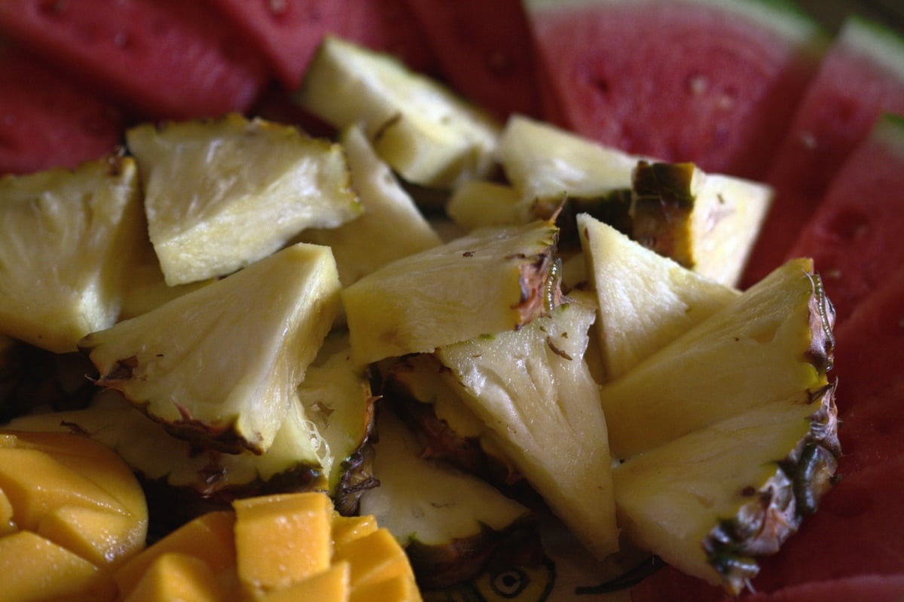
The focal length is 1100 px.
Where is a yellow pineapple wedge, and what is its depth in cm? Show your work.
Location: (545, 415)
Opposite edges: (507, 331), (609, 554)
Span in pixels = √((609 - 507)² + (554 - 331)²) = 245 px
Actual span ≈ 5.3 cm
Distance = focal length × actual span / span in pixels = 1100 × 5.3 / 245 = 23.8 cm
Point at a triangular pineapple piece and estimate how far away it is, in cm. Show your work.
Location: (226, 349)
Opposite edges: (128, 398), (338, 290)
Span in pixels = √((338 - 128)² + (398 - 290)²) = 236 px
Actual span ≈ 5.1 cm
Distance = focal length × actual span / span in pixels = 1100 × 5.1 / 236 = 23.8 cm
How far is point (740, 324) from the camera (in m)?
0.246
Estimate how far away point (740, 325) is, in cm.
24.5
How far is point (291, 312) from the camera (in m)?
0.235
